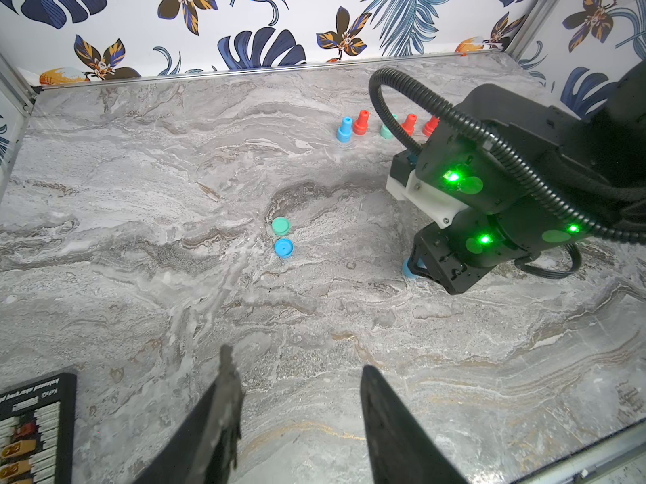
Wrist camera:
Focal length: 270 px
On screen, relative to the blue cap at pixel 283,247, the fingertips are lower.
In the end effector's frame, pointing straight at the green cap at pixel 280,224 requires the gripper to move down.
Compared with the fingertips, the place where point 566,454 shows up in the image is lower.
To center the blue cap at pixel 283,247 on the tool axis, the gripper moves 0.024 meters left and 0.107 meters down.
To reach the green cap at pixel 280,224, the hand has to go left.
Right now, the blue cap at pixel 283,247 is 0.288 meters from the gripper tips.
